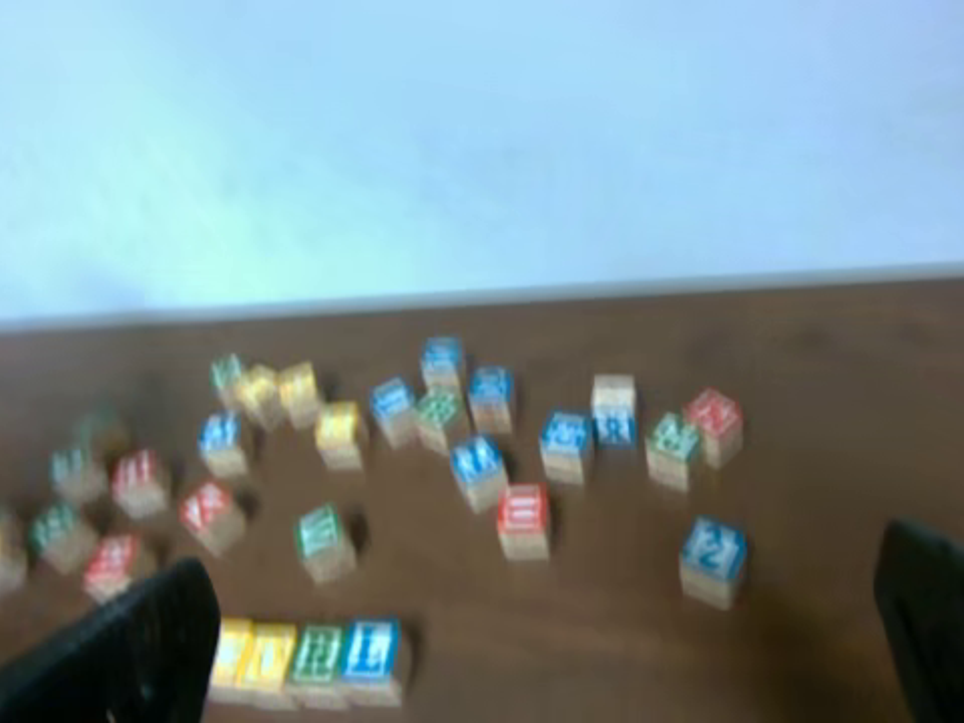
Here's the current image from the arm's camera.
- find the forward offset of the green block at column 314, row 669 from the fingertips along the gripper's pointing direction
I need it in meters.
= 0.185
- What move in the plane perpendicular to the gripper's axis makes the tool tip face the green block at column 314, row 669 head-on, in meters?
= 0.118 to the left, 0.238 down
